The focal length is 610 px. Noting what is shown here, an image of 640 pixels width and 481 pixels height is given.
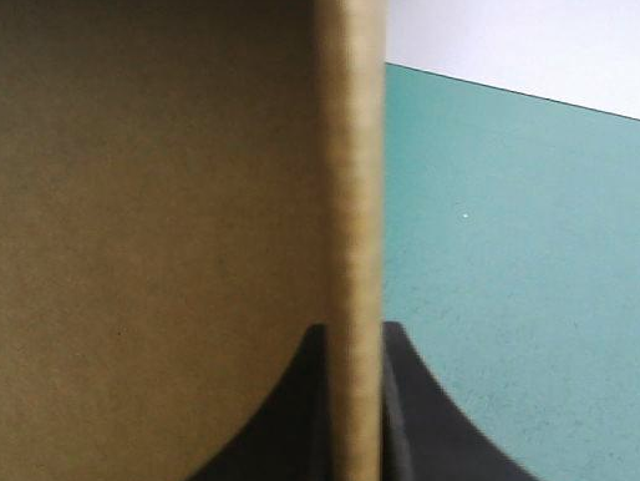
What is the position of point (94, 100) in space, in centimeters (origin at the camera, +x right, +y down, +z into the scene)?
(-5.9, -3.7, 16.2)

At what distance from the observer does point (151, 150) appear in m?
0.164

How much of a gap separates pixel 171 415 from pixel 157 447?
1.1 centimetres

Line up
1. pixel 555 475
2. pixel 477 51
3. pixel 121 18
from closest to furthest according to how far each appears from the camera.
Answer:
pixel 121 18
pixel 555 475
pixel 477 51

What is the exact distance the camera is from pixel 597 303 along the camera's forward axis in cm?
46.0

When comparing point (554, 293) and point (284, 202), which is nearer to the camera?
point (284, 202)

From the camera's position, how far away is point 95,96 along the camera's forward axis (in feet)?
0.531

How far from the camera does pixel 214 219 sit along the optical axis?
6.59 inches

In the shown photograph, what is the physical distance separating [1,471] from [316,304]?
0.362ft

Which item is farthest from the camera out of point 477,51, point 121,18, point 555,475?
point 477,51

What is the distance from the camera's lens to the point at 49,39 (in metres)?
0.160

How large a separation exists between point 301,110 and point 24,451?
13.1 cm

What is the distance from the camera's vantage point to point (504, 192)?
517 mm

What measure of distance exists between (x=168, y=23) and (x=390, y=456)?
122mm

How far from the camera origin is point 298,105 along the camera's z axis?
15.5cm

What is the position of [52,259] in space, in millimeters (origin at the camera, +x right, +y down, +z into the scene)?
(-74, 5, 175)

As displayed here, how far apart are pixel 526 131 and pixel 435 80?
4.03 inches

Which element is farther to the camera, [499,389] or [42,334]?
[499,389]

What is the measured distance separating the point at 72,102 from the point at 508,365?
364 mm

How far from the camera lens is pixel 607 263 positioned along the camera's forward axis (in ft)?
1.563

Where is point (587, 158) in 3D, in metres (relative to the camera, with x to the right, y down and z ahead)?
(0.234, -0.071, 0.530)

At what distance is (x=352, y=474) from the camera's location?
0.271ft

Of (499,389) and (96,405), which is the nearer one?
(96,405)
